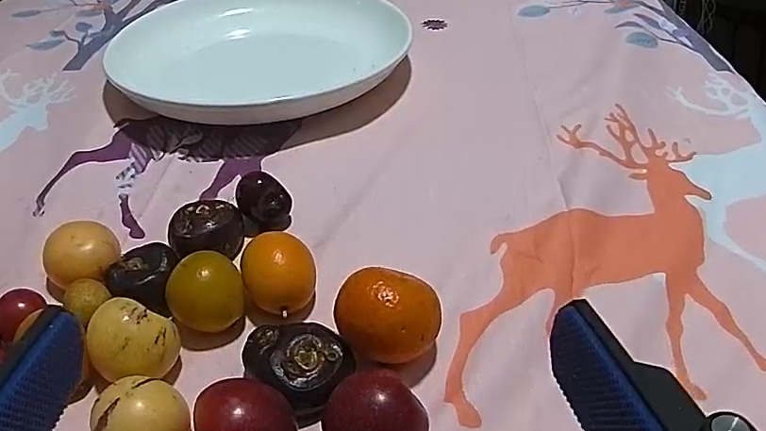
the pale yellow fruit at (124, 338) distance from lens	223 millimetres
